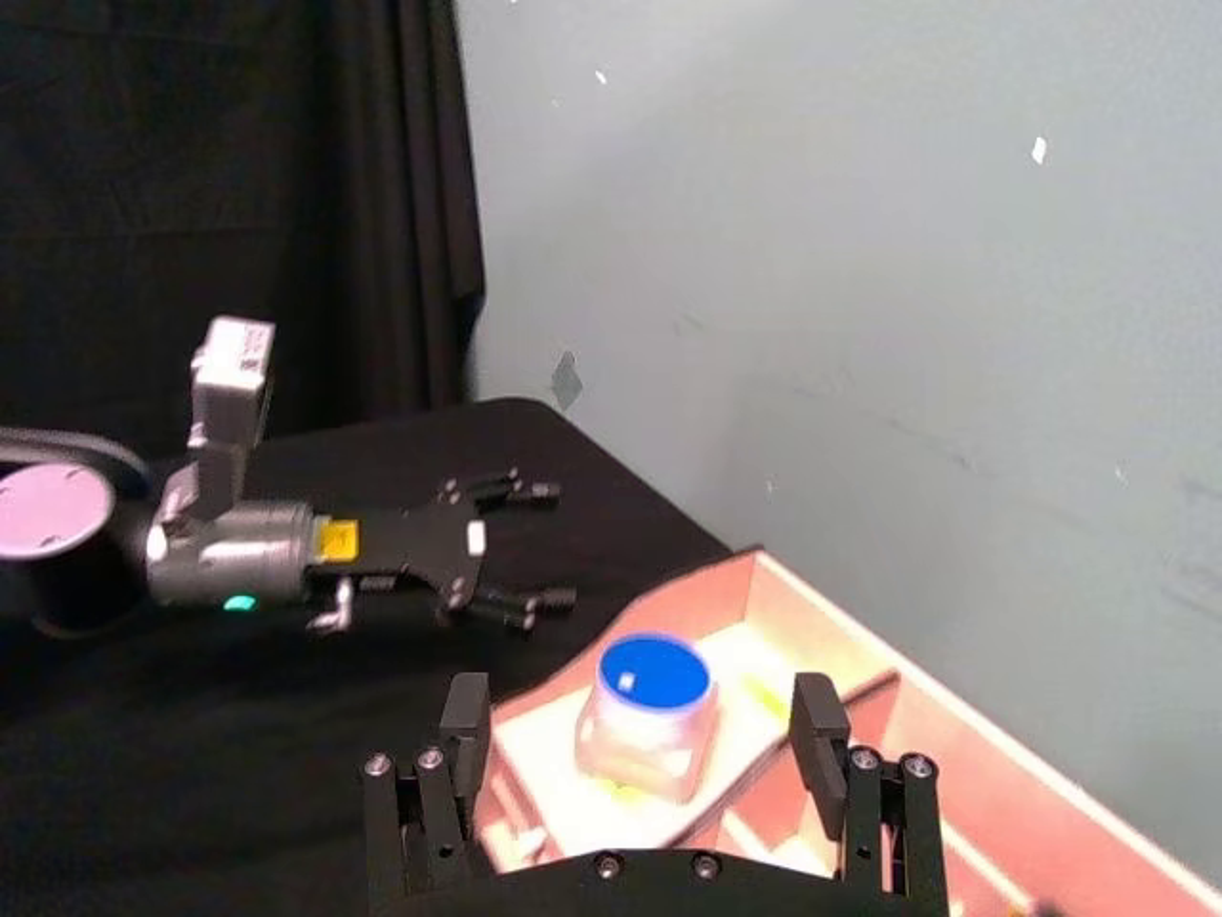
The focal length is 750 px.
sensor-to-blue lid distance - 0.350 metres
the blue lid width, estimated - 0.050 metres
